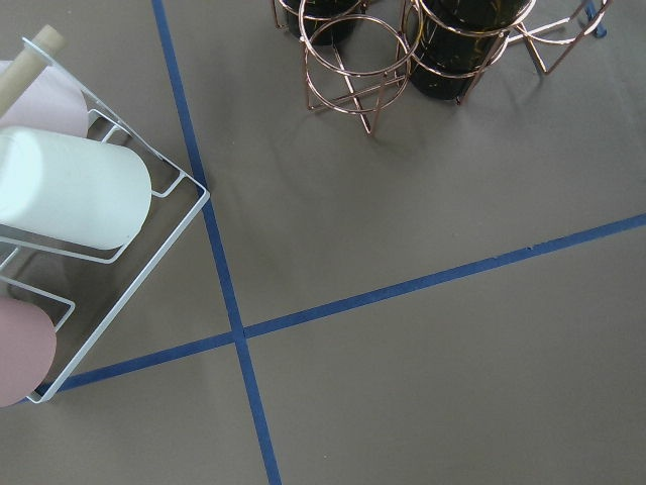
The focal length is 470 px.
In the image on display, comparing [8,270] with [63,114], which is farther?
[8,270]

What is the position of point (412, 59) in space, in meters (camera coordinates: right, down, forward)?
(0.077, -0.162, 0.408)

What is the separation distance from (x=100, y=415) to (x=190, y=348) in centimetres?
9.2

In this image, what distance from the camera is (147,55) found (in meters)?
0.45

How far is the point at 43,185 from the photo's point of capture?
0.869ft

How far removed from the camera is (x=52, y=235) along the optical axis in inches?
11.65

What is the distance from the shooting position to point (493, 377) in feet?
1.30

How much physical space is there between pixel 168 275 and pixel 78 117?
146mm

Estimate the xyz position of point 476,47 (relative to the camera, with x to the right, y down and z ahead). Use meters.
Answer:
(0.116, -0.149, 0.355)

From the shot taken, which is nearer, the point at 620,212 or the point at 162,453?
the point at 162,453

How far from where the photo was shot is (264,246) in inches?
16.38

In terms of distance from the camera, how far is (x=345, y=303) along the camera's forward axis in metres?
0.41

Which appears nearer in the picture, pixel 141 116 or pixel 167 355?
pixel 167 355

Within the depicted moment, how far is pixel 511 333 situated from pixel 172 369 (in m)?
0.29

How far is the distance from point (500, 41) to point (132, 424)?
420 mm

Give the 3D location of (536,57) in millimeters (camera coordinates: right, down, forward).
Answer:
(201, -177, 442)

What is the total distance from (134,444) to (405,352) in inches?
9.41

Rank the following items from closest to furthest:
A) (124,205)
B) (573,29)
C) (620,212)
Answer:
(124,205) < (620,212) < (573,29)

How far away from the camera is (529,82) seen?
1.438ft

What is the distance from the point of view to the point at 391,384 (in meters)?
0.40

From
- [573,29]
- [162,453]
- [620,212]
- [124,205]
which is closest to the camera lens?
[124,205]

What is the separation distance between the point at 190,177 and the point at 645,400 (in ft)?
1.42

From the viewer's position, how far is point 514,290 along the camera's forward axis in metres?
0.41
